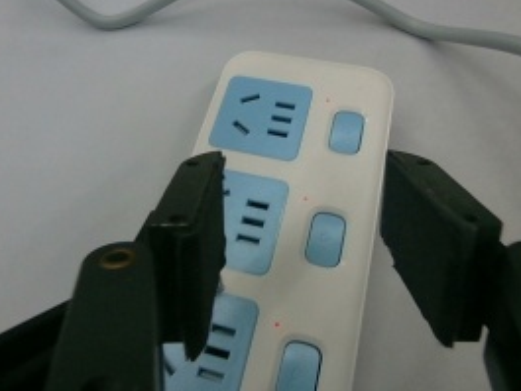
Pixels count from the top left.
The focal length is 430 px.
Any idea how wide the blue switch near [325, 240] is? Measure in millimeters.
around 11 millimeters
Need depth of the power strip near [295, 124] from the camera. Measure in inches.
around 6.5 inches
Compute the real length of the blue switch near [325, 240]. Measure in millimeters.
around 17 millimeters
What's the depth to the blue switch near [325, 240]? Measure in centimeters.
around 14.5 centimeters
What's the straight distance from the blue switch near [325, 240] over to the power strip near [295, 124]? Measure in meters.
around 0.046 meters
